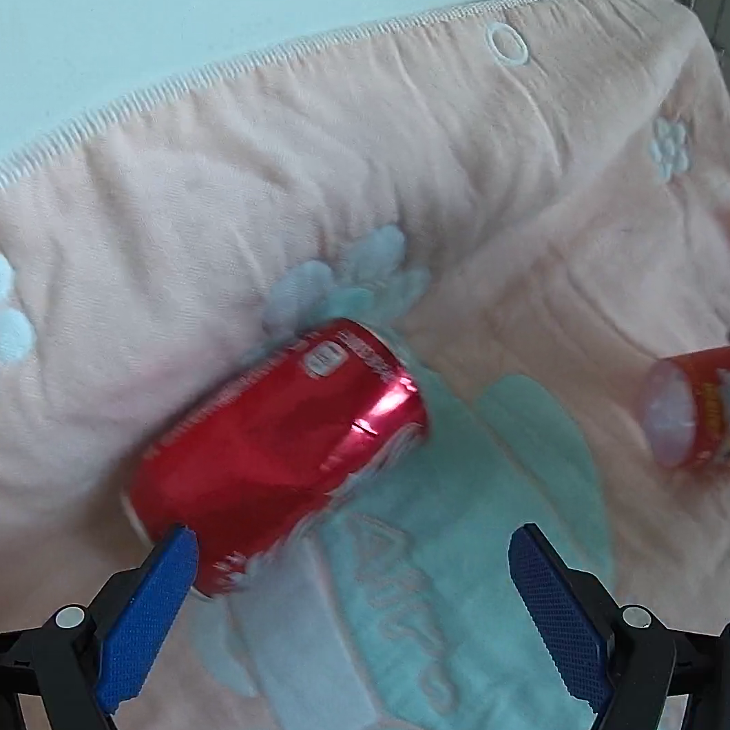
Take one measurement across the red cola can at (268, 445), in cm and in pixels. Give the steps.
Actual span: about 5.4 cm
Edge pixels: (221, 388), (321, 509)
Span in the image = sqrt((321 - 221)^2 + (509 - 388)^2) = 157 px
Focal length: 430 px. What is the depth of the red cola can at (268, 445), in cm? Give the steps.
Depth = focal length * actual span / span in the image = 430 * 5.4 / 157 = 14.8 cm
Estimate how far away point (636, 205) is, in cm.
19.9
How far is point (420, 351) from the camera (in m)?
0.218
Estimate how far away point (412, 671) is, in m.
0.144
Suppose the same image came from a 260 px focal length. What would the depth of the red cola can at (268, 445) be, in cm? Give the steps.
Depth = focal length * actual span / span in the image = 260 * 5.4 / 157 = 8.9 cm
